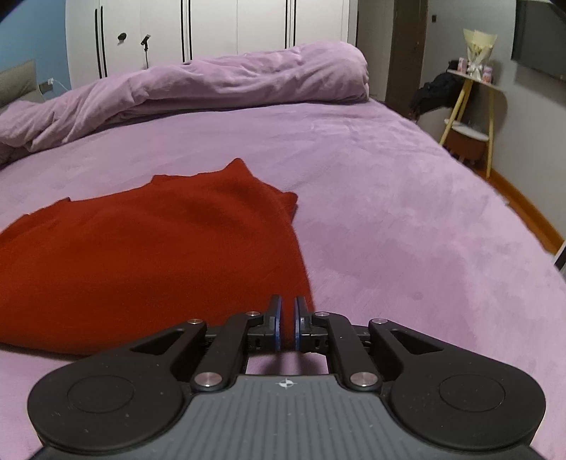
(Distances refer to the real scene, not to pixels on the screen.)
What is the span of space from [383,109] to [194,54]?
5.602 feet

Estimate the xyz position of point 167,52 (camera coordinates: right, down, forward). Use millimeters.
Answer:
(-930, -1467, 1543)

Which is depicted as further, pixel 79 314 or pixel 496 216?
pixel 496 216

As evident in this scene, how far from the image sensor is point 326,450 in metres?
0.035

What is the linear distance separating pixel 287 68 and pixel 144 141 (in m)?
0.492

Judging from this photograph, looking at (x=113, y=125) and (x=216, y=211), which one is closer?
(x=216, y=211)

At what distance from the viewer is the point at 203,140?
477mm

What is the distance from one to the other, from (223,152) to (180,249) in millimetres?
272

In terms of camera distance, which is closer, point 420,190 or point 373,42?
point 420,190

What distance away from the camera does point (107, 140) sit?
56.7 cm

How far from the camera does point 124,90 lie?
0.619 meters

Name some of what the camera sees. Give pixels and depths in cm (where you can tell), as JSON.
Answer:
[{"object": "wooden floor", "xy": [530, 215]}, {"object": "rumpled purple duvet", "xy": [212, 84], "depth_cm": 63.9}, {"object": "yellow-legged stand", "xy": [490, 131], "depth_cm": 139.0}]

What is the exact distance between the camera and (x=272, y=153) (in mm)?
409

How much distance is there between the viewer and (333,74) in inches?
26.23

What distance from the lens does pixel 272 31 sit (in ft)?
5.050

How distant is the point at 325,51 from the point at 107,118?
2.434 feet

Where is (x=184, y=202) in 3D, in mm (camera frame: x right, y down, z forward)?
(-109, -39, 266)

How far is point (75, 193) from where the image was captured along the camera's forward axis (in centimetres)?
34.8
